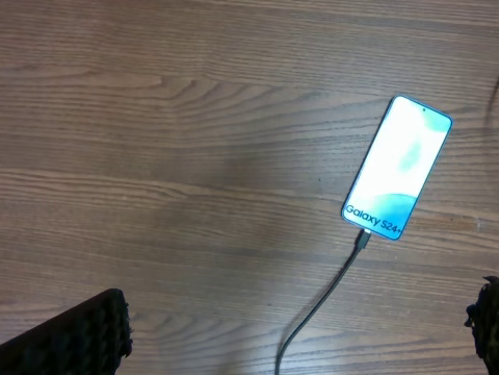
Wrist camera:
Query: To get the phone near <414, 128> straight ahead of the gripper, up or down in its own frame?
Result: down
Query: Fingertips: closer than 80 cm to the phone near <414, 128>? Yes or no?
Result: yes
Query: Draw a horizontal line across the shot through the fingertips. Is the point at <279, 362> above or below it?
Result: below
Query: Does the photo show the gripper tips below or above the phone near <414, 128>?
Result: below
